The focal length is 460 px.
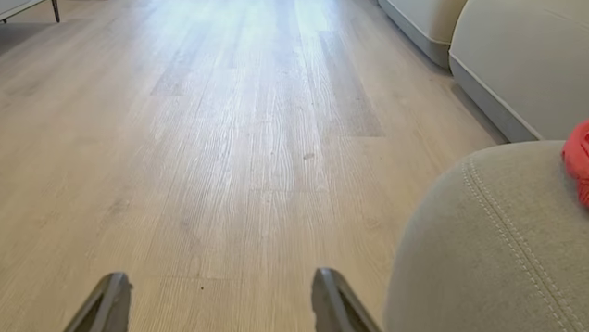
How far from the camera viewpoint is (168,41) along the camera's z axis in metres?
2.160

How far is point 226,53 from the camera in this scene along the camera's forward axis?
200.9 centimetres

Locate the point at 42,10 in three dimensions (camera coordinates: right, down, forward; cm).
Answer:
(-154.8, -96.7, 269.7)

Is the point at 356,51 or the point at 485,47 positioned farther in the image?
the point at 356,51

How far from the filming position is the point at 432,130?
4.492 ft

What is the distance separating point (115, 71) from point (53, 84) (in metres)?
0.243

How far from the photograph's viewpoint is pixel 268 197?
3.372 ft

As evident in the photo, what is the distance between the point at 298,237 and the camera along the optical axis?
0.903 metres

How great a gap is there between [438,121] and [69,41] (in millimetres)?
1718

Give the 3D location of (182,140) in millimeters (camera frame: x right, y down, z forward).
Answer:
(-310, -71, 1260)

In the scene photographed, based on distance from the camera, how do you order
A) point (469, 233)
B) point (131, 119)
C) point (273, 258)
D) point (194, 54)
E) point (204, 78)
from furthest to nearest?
1. point (194, 54)
2. point (204, 78)
3. point (131, 119)
4. point (273, 258)
5. point (469, 233)

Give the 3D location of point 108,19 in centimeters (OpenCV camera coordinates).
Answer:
(-105.7, -84.3, 256.3)

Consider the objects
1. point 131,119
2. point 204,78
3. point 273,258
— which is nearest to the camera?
point 273,258

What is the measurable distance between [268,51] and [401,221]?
126.9 centimetres

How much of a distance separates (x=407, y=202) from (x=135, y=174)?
2.062ft

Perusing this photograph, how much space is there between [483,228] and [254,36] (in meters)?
1.989

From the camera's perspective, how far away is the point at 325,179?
3.632ft

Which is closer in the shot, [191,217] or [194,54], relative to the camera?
[191,217]

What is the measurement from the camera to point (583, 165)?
373 millimetres

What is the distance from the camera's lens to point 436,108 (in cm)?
152.0

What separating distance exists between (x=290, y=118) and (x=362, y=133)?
218mm

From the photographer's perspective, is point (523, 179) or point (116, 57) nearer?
point (523, 179)

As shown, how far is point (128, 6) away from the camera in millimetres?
2838
